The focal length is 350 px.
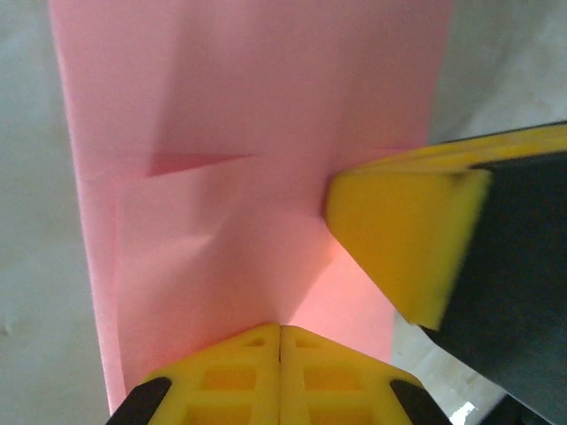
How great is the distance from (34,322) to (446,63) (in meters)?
0.123

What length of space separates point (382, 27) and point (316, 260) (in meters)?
0.062

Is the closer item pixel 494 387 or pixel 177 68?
pixel 177 68

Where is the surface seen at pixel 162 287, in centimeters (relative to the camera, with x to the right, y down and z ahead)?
(-2.4, 1.5, 7.3)

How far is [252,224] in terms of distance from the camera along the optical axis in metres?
0.081

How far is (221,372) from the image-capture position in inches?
2.79

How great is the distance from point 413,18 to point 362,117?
2.9 centimetres

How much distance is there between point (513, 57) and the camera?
0.125 m

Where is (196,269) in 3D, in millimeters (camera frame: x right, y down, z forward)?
(-18, 12, 77)

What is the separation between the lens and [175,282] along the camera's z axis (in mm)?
75

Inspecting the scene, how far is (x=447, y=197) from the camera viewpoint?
6.1 centimetres

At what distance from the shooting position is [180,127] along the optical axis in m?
0.065

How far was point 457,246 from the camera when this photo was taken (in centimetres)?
6.3

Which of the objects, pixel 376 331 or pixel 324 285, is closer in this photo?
pixel 324 285

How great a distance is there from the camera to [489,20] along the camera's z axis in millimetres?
110

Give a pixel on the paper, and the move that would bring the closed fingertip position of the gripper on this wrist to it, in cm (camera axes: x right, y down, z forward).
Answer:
(222,133), offset (-1.2, -5.1, -2.3)

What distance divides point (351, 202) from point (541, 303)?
4.2 centimetres
